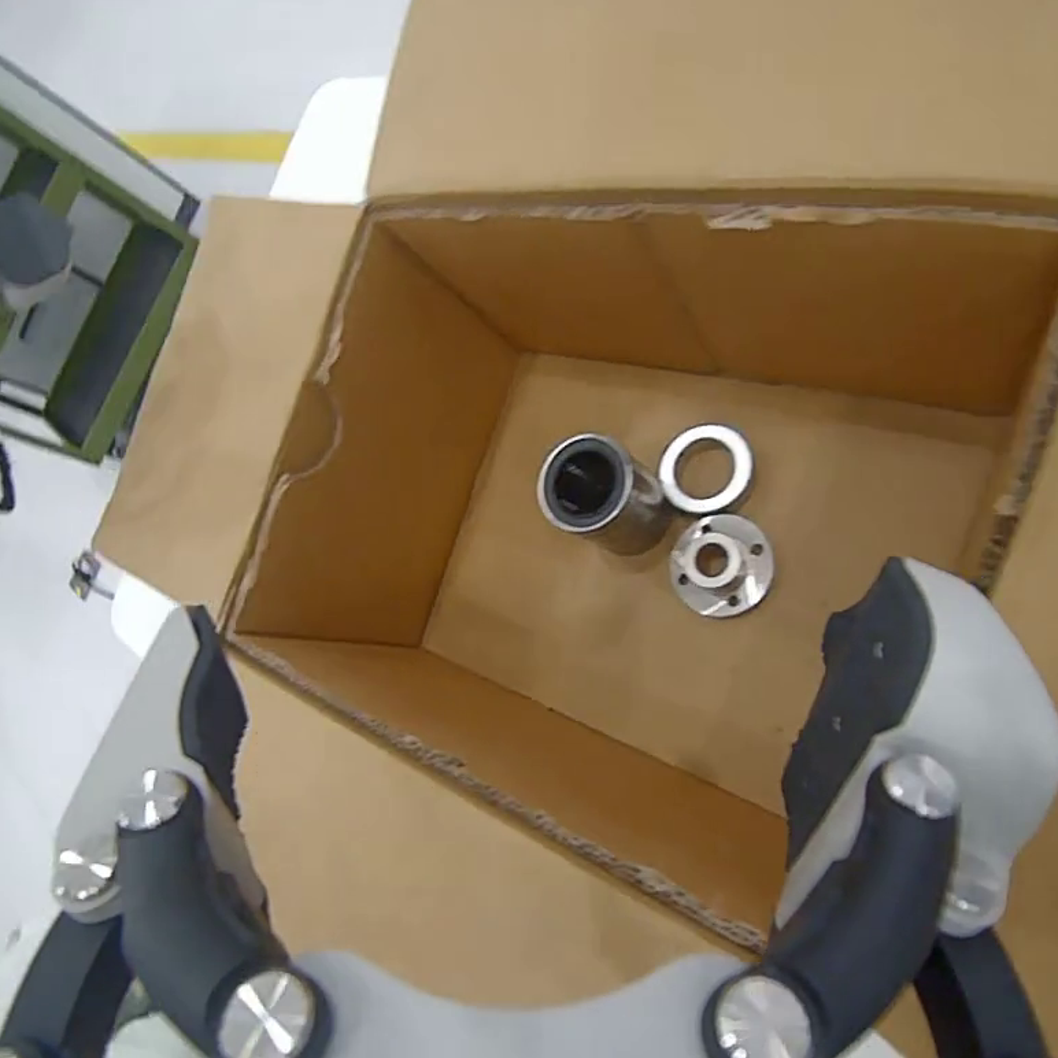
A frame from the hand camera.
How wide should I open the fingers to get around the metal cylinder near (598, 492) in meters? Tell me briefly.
The physical width of the metal cylinder near (598, 492) comes out to 0.047 m.
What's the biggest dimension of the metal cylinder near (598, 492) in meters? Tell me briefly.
Taking its longest dimension, the metal cylinder near (598, 492) measures about 0.077 m.
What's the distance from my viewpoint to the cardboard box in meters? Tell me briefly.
The camera sees the cardboard box at a depth of 0.210 m.
